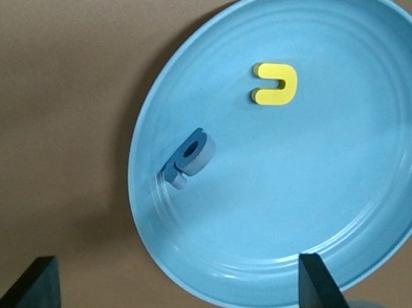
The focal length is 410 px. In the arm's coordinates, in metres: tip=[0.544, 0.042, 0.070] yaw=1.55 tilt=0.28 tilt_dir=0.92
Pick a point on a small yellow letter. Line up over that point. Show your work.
Small yellow letter: at (289, 84)
Where the gripper would land: (160, 191)
Gap right in the image ≈ 0.075 m
Gap up in the image ≈ 0.055 m
Image right, in the arm's axes = (cos(yaw), sin(yaw)) = (cos(1.55), sin(1.55)) = (0.021, 1.000)
Image up, in the arm's axes = (-sin(yaw), cos(yaw)) = (-1.000, 0.021)
Move = gap right × image right + gap up × image up = 0.075 × (0.021, 1.000) + 0.055 × (-1.000, 0.021) = (-0.053, 0.076) m
Goal = tip + move = (0.544, 0.042) + (-0.053, 0.076) = (0.491, 0.118) m
Length of the move = √((-0.053)² + 0.076²) = 0.093 m
Already lined up (within 0.02 m)? 0.093 ≥ 0.02, so no
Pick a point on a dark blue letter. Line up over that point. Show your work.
Dark blue letter: at (189, 159)
Where the gripper would land: (160, 191)
Gap right in the image ≈ 0.015 m
Gap up in the image ≈ 0.020 m
Image right, in the arm's axes = (cos(yaw), sin(yaw)) = (cos(1.55), sin(1.55)) = (0.021, 1.000)
Image up, in the arm's axes = (-sin(yaw), cos(yaw)) = (-1.000, 0.021)
Move = gap right × image right + gap up × image up = 0.015 × (0.021, 1.000) + 0.020 × (-1.000, 0.021) = (-0.020, 0.015) m
Goal = tip + move = (0.544, 0.042) + (-0.020, 0.015) = (0.524, 0.057) m
Length of the move = √((-0.020)² + 0.015²) = 0.025 m
Already lined up (within 0.02 m)? 0.025 ≥ 0.02, so no
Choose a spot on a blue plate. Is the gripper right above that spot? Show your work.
Blue plate: at (392, 205)
Where the gripper would land: (160, 191)
Gap right in the image ≈ 0.152 m
Gap up in the image ≈ -0.031 m
Image right, in the arm's axes = (cos(yaw), sin(yaw)) = (cos(1.55), sin(1.55)) = (0.021, 1.000)
Image up, in the arm's axes = (-sin(yaw), cos(yaw)) = (-1.000, 0.021)
Move = gap right × image right + gap up × image up = 0.152 × (0.021, 1.000) + (-0.031) × (-1.000, 0.021) = (0.034, 0.151) m
Goal = tip + move = (0.544, 0.042) + (0.034, 0.151) = (0.578, 0.193) m
Length of the move = √(0.034² + 0.151²) = 0.155 m
Lined up (within 0.02 m)? 0.155 ≥ 0.02, so no
